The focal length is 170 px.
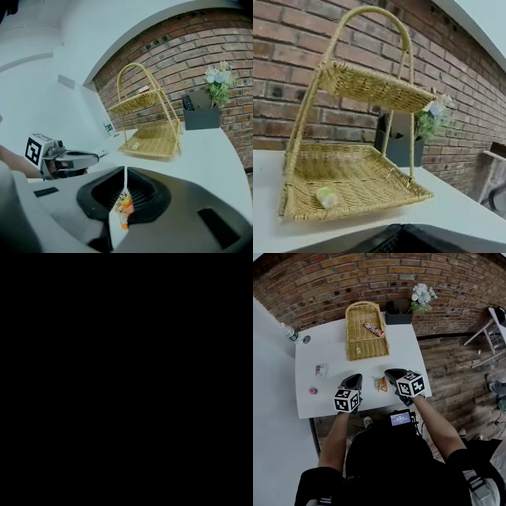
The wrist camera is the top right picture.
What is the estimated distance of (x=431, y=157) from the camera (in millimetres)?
962

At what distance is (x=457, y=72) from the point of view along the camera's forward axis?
2.969ft

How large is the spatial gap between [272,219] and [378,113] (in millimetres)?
556

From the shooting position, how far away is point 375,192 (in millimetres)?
303

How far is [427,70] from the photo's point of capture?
78.8 centimetres

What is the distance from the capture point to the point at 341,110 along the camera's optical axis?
0.625 m

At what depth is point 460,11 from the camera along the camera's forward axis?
0.643 m

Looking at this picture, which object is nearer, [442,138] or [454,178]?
[442,138]

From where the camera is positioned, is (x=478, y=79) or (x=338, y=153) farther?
(x=478, y=79)

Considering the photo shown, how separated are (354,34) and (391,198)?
1.825 feet

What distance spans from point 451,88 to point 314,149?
31.85 inches

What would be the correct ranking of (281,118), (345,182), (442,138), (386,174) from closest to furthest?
(345,182), (386,174), (281,118), (442,138)

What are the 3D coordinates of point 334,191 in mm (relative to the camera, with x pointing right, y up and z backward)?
(-80, -113, -282)

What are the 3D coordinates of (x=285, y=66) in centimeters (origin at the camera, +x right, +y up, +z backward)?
(-29.5, 18.8, -49.6)

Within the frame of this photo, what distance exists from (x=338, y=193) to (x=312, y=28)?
20.09 inches

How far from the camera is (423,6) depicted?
68.2 centimetres

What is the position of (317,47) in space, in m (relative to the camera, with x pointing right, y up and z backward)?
(-0.205, 0.259, -0.532)

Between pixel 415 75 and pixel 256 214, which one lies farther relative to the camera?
pixel 415 75

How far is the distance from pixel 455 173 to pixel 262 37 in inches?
52.72

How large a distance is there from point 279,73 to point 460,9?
0.752m

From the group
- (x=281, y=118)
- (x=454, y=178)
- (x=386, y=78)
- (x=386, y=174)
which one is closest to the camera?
(x=386, y=78)

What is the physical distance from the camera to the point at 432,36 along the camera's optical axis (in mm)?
752

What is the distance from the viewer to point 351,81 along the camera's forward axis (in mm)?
190
